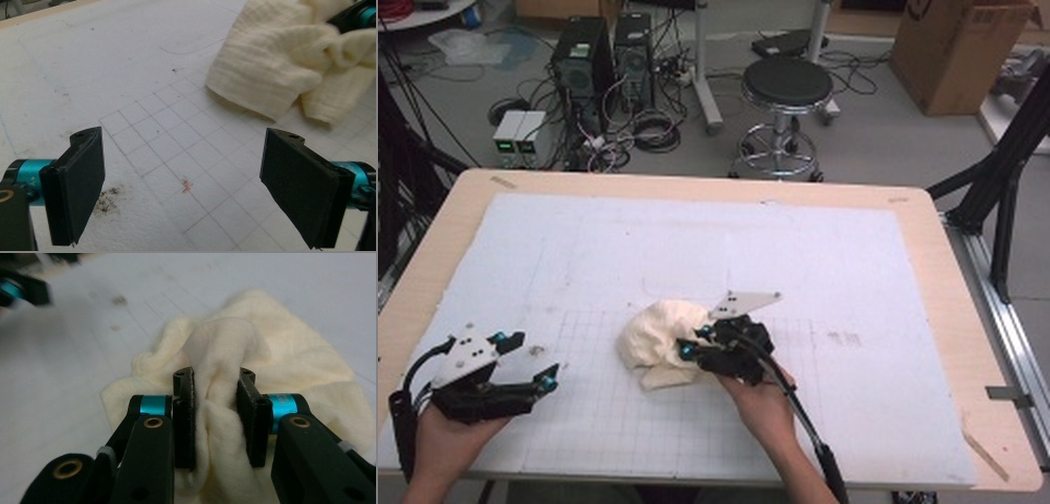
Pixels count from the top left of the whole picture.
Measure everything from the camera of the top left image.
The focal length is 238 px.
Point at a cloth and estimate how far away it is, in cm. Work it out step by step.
Location: (267, 66)
Edge pixels: (234, 21), (365, 90)
Apparent size = √((365 − 234)² + (90 − 21)²) = 148 px
Real size ≈ 12.6 cm
Depth = focal length × real size / apparent size = 238 × 12.6 / 148 = 20.3 cm
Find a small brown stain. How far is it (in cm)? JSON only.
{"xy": [107, 199], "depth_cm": 15.8}
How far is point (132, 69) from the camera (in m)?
0.26
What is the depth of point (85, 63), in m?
0.27
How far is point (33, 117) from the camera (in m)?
0.21
